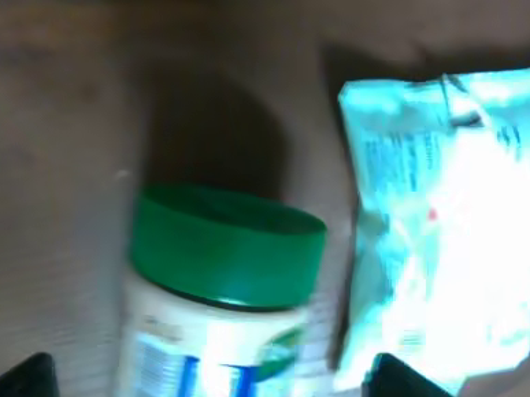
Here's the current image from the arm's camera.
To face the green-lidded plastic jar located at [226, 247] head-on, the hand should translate 0.005 m right and 0.009 m up.
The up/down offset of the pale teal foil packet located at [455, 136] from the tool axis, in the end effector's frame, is 0.030 m up.
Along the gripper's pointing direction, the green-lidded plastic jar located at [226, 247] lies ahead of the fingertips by 0.041 m.
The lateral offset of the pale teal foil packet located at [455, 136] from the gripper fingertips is 0.087 m right.
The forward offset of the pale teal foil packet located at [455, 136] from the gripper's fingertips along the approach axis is 0.082 m.
